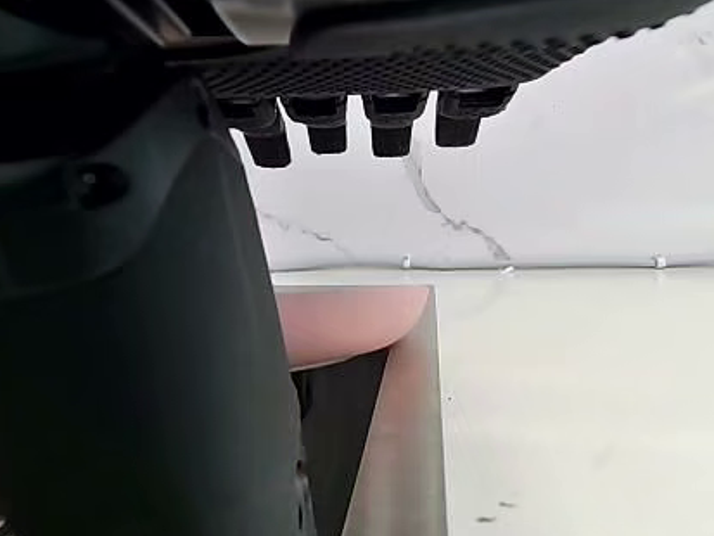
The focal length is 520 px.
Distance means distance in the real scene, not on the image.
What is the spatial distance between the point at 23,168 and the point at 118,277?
0.01 metres

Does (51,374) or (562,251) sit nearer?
(51,374)

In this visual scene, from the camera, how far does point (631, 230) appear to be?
1.519 feet

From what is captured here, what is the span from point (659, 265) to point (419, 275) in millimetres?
213

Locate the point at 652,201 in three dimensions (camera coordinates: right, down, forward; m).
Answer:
(0.260, -0.059, 0.457)

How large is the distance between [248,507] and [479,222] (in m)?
0.44

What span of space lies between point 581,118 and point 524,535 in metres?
0.40

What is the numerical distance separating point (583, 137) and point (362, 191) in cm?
20.3

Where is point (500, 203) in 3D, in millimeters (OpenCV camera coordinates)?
(131, -60, 474)

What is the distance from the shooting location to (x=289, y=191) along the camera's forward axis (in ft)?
1.64

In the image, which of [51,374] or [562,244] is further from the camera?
[562,244]

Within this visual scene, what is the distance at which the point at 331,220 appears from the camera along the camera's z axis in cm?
49.8

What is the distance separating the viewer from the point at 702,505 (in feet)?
0.49

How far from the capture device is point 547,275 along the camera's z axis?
1.500ft

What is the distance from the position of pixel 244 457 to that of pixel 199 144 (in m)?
0.04

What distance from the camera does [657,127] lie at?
44.8 cm

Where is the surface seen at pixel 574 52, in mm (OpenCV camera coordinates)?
(28, -28, 66)

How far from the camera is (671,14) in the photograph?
57mm

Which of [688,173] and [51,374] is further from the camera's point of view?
[688,173]

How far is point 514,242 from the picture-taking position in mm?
478

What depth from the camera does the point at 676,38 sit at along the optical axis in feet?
1.43
